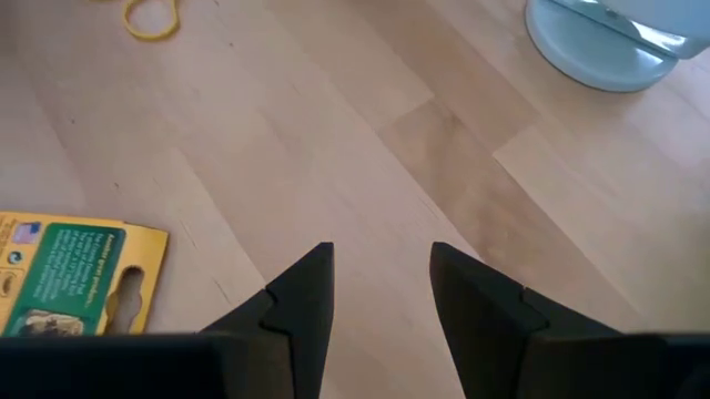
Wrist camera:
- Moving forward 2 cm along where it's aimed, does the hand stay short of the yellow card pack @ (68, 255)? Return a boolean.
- True
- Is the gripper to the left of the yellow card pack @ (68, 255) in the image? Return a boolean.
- False
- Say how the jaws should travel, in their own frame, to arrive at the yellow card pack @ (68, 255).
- Left by 13.4 cm, down by 2.2 cm, forward by 4.0 cm
